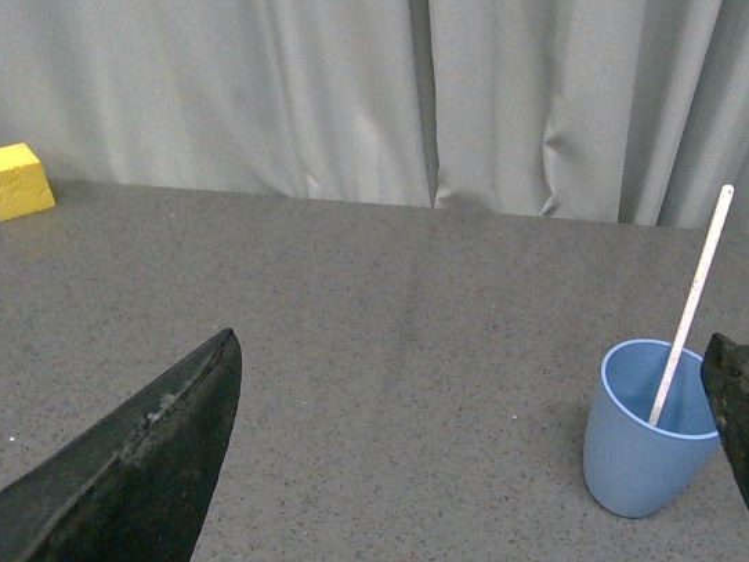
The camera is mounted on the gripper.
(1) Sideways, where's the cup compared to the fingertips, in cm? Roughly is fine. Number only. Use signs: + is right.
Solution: 12
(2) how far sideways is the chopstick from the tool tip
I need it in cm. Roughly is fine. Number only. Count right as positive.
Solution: 15
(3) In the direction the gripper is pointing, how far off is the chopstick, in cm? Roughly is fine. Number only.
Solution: 18
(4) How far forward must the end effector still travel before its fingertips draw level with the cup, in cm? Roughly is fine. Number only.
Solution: 14
